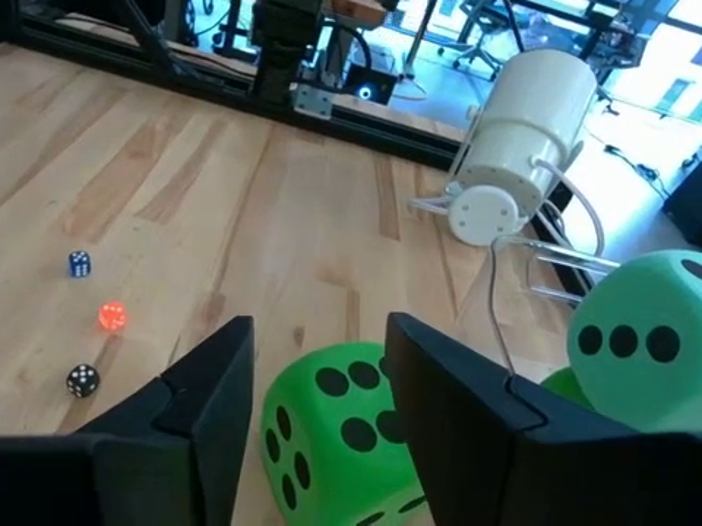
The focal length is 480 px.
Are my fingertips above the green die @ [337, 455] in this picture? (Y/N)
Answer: Y.
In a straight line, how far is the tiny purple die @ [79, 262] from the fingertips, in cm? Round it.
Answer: About 29 centimeters.
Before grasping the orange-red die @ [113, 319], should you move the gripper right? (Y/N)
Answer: N.
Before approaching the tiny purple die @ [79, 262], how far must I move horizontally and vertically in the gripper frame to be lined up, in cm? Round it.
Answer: The gripper should go 16 centimeters to the left and 7 centimeters down.
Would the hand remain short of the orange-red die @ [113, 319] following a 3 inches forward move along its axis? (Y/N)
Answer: Y.
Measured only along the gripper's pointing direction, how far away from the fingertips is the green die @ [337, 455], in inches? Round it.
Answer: About 3 inches along the axis.
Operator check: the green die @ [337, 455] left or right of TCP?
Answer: Going by the photo, right.
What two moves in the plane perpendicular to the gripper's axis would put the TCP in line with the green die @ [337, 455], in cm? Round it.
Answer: The in-plane displacement from the gripper axis to the green die @ [337, 455] amounts to 1 centimeter to the right and 10 centimeters down.
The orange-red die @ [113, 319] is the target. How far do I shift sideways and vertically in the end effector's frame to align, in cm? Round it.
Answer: Aligning the claw with the orange-red die @ [113, 319] in the gripper's frame takes 12 centimeters to the left and 9 centimeters down.
